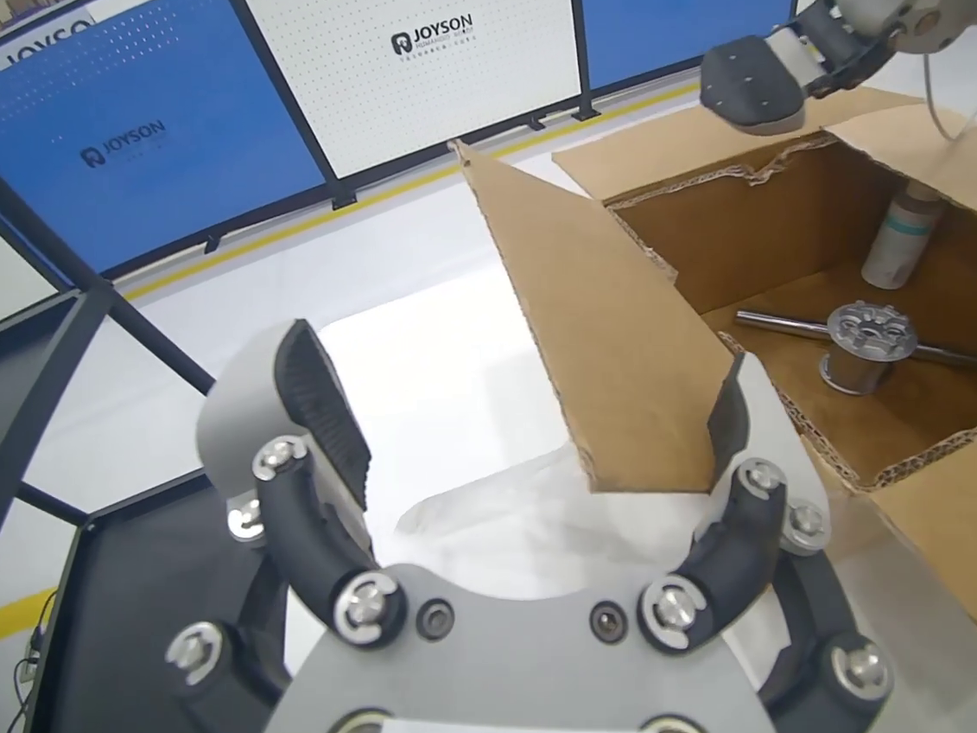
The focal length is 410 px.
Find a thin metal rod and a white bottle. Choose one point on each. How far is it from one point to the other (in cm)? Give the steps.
Thin metal rod: at (957, 357), depth ≈ 30.8 cm
White bottle: at (898, 245), depth ≈ 34.1 cm
Difference across the image ≈ 9.8 cm
Depth difference = 34.1 − 30.8 = 3.3 cm
Straight-line distance = √(difference across the image² + depth difference²) = √(9.8² + 3.3²) = 10.3 cm
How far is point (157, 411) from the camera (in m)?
1.357
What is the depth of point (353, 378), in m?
0.458
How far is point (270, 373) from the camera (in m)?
0.086
